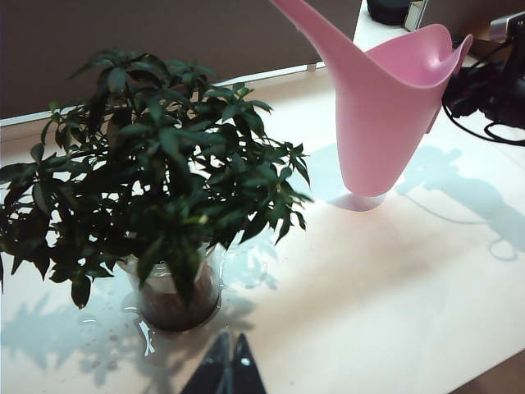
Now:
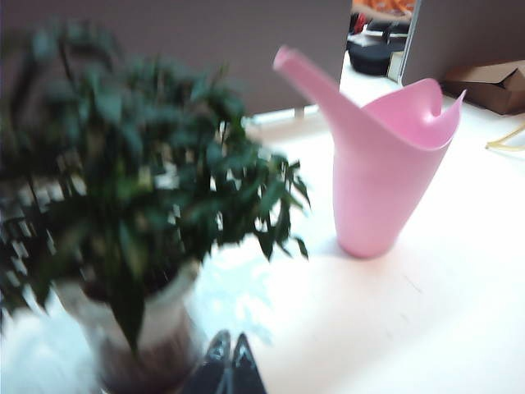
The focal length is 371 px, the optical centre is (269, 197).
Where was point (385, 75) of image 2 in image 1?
[402, 25]
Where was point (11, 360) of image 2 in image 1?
[67, 295]
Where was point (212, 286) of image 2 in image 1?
hidden
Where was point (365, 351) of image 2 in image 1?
[352, 298]
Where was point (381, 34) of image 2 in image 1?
out of view
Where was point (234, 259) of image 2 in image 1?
hidden
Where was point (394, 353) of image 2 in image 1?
[377, 301]
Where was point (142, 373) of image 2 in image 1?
[174, 309]
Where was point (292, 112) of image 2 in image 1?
[304, 67]
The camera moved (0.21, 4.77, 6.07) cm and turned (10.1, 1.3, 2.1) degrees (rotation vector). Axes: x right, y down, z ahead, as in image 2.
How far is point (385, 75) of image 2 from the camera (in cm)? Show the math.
In image 1: (402, 25)
Lens distortion: small
Corrected for the turn = (402, 25) rotated by (-10.1, -1.3, -2.1) degrees = (380, 96)
Parallax in y = 96 − 75 = 21 px
Pixels from centre = 96 − 197 = -101 px
Depth = (focal length × move down − pixels from centre × move ahead) ÷ parallax = (371 × 4.77 − (-101) × 6.07) ÷ 21 = (1769.67 − (-613.07)) ÷ 21 = 2382.74 ÷ 21 = 113.5 cm
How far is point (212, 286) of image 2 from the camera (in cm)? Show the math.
In image 1: hidden, so can't triangulate
Depth ≈ 46.7 cm
